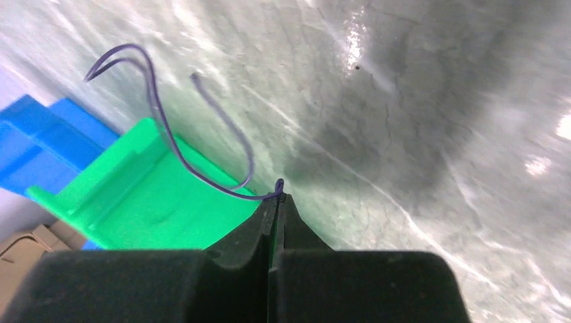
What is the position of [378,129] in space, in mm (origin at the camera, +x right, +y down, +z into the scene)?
(26, -9, 88)

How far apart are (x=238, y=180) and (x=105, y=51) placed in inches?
4.30

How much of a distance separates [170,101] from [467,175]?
149mm

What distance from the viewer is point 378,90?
0.250ft

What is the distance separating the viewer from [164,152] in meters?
0.19

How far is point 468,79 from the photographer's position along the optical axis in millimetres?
61

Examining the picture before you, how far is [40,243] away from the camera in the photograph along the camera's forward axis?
549 millimetres

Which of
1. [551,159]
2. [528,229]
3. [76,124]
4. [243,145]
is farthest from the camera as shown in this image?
[76,124]

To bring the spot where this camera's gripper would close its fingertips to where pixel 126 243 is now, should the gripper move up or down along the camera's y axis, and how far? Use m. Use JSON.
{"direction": "down", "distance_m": 0.028}

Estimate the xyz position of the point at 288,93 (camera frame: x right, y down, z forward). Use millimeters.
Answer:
(-1, -23, 99)

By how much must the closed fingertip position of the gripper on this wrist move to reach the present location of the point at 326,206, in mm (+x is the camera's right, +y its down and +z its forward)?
(24, 6, 4)

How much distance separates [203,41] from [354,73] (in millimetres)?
58

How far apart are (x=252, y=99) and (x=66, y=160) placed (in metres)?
0.27

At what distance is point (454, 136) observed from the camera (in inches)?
2.91

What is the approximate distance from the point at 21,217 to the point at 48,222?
0.05 m

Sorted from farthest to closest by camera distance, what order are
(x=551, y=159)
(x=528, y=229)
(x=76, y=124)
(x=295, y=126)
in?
1. (x=76, y=124)
2. (x=295, y=126)
3. (x=528, y=229)
4. (x=551, y=159)

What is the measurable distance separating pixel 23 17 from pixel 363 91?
0.24 metres

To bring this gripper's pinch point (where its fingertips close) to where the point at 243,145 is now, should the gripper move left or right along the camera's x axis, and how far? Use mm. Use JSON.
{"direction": "left", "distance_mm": 19}

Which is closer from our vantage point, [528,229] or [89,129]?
[528,229]

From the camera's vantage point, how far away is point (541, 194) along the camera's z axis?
0.238 feet

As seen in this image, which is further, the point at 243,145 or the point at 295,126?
the point at 243,145

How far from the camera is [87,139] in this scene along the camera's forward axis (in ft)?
0.96

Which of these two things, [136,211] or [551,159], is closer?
[551,159]

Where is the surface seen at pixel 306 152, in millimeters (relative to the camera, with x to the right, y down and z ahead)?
(6, -3, 122)

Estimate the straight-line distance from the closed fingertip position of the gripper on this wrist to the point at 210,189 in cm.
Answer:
6.4

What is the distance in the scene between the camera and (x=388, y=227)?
0.13 meters

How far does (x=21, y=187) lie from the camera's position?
0.36m
